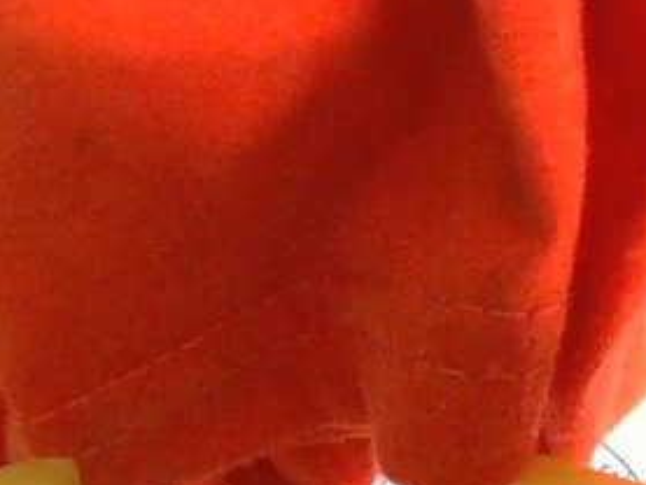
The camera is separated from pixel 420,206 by 8.5 cm.
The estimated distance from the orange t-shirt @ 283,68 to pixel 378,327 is 2.6 cm.
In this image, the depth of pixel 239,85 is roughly 8.4 cm.
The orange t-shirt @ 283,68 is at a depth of 8.3 cm.
